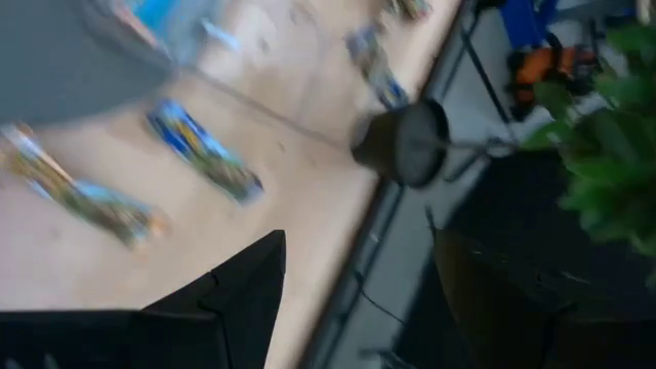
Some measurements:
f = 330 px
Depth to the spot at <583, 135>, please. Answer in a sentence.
The depth is 24.2 centimeters.
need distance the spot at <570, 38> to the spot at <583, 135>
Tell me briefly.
367.8 centimeters
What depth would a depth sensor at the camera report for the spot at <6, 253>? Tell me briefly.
About 24.1 centimeters from the camera.
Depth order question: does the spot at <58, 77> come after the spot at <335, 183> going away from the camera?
no
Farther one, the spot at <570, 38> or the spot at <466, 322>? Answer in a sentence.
The spot at <570, 38> is farther.
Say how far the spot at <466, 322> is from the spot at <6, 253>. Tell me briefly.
Around 31.5 centimeters, point to point.
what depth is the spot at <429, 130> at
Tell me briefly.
About 42.0 centimeters from the camera.
